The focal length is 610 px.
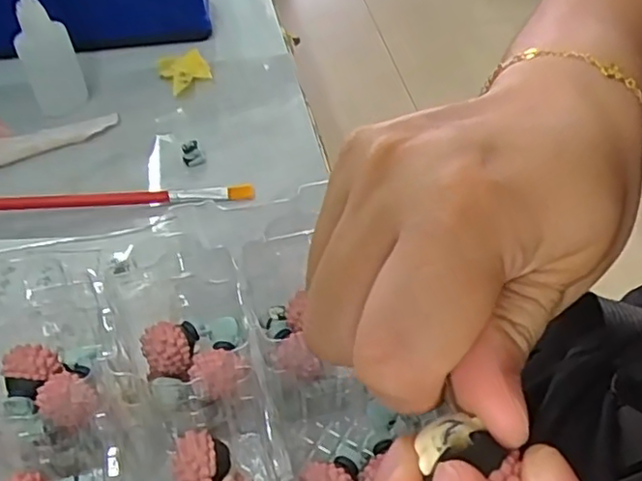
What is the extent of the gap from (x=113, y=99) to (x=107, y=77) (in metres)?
0.031

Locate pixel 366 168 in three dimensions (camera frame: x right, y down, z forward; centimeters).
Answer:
(1.0, -1.6, 13.5)

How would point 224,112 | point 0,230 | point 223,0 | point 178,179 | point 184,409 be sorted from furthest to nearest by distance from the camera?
1. point 223,0
2. point 224,112
3. point 178,179
4. point 0,230
5. point 184,409

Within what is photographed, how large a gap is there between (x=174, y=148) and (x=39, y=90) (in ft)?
0.332

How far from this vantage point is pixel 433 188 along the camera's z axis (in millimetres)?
121

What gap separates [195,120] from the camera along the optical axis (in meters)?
0.378

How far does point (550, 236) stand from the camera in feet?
0.410

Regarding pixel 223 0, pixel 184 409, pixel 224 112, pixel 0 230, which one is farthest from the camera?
pixel 223 0

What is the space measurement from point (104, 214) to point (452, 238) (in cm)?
25.0

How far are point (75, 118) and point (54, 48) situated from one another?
4.3 cm

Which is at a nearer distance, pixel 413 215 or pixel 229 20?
pixel 413 215

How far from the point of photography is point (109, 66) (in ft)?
1.417

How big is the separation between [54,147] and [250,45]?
1.141 ft

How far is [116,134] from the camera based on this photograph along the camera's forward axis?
375 mm

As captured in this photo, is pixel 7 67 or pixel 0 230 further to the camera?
pixel 7 67

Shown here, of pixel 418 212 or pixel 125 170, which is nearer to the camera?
pixel 418 212

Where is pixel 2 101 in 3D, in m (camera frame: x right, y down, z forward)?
(-0.220, -0.096, 0.419)

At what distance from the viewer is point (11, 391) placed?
21.5cm

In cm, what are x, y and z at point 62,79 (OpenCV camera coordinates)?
(-16.5, -10.3, 38.7)

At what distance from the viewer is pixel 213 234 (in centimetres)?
32.1

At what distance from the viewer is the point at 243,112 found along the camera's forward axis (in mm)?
392

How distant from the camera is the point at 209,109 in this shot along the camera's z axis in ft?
1.282

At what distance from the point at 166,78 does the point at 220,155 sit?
9.4cm
